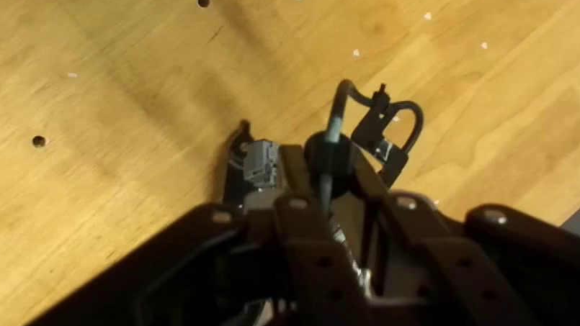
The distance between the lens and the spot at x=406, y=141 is 50 cm.
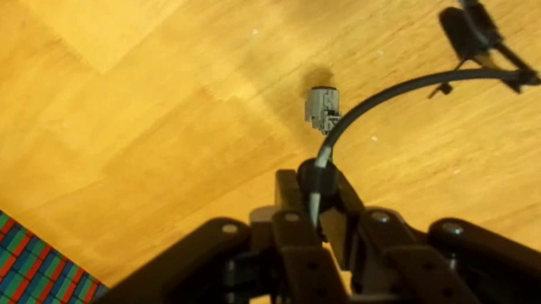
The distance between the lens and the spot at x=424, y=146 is 36 cm.
